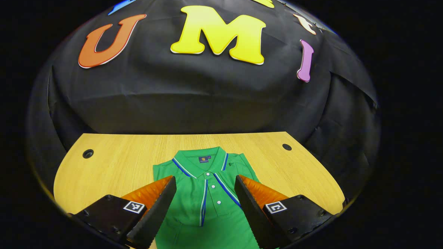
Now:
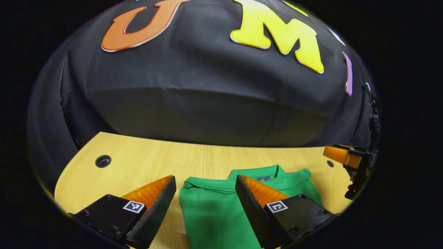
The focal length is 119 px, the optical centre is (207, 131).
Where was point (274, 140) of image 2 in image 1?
[220, 127]
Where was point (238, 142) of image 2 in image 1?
[187, 131]
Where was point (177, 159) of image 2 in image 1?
[139, 146]
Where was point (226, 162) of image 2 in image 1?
[175, 146]
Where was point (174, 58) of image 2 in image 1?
[131, 71]
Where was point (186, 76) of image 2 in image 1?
[140, 84]
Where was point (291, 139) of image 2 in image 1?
[238, 125]
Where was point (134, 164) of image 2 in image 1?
[110, 152]
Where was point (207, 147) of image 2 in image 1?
[162, 136]
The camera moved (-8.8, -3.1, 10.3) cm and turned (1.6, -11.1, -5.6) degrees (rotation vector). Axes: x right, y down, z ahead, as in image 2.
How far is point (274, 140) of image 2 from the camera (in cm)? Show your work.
Match in image 1: (220, 127)
Lens distortion: too large to triangulate
Estimated depth ≈ 37.5 cm
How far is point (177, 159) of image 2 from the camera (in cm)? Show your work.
Match in image 1: (139, 146)
Lens distortion: too large to triangulate
Estimated depth ≈ 29.4 cm
